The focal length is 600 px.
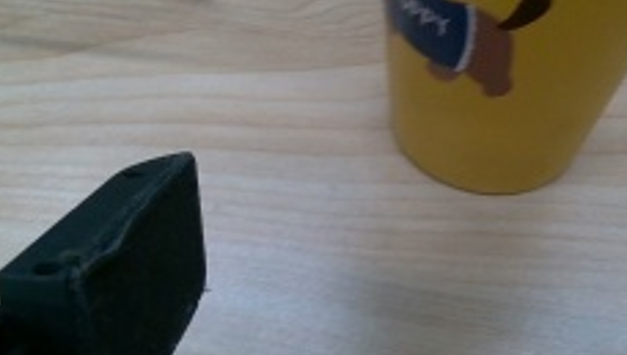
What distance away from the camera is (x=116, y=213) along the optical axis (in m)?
0.08

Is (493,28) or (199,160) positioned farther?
(199,160)

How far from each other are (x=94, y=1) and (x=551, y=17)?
176mm

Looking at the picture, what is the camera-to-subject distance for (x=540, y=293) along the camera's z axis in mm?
149

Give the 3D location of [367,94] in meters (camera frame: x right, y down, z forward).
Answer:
(0.018, -0.027, 0.195)

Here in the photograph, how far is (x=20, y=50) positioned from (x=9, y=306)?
0.562 ft

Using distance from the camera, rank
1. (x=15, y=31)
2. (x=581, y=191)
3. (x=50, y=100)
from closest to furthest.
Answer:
(x=581, y=191) → (x=50, y=100) → (x=15, y=31)

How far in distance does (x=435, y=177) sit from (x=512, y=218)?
0.081ft

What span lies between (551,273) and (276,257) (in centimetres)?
7.3

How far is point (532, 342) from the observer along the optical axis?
14.2 centimetres

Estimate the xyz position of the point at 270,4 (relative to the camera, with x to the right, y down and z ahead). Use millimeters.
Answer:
(-15, -65, 225)

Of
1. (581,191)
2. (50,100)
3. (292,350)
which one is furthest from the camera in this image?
(50,100)

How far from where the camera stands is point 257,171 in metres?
0.18

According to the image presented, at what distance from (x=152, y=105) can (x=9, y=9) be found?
76 millimetres

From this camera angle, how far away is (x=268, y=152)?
182 millimetres

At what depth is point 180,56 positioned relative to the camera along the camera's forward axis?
21.0 cm

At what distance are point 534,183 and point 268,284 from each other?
0.08 metres

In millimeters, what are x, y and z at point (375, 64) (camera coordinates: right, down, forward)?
(21, -39, 203)

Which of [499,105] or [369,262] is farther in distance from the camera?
[369,262]

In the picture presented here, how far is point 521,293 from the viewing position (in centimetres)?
14.9

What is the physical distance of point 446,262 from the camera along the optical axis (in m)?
0.16

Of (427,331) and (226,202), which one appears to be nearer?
(427,331)

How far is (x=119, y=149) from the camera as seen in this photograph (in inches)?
7.32
